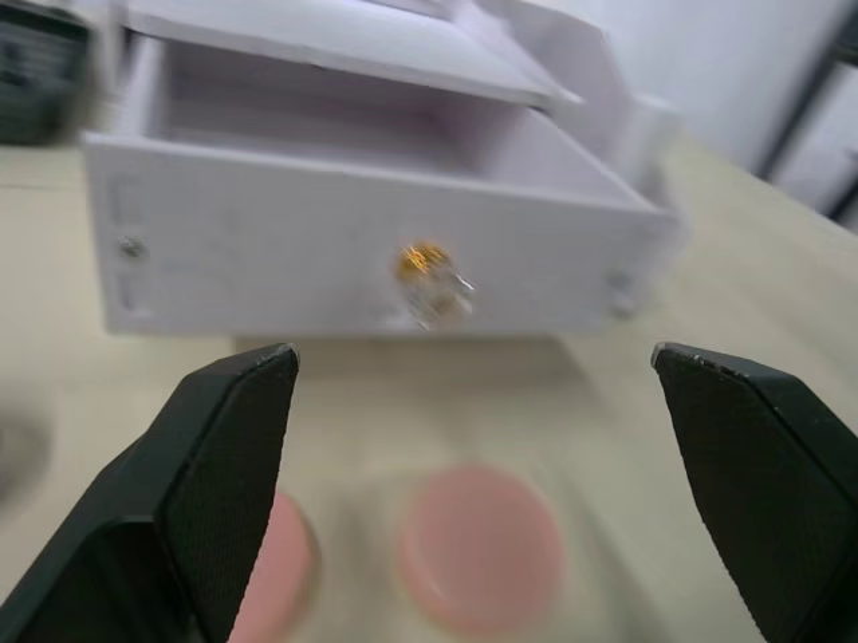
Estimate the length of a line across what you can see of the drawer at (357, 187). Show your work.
Real span ≈ 16.1 cm
Edge pixels: (89, 184), (631, 191)
Apparent span = √((631 - 89)² + (191 - 184)²) = 542 px
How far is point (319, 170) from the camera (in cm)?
12.4
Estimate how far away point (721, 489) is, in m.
0.079
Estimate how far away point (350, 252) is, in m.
0.140
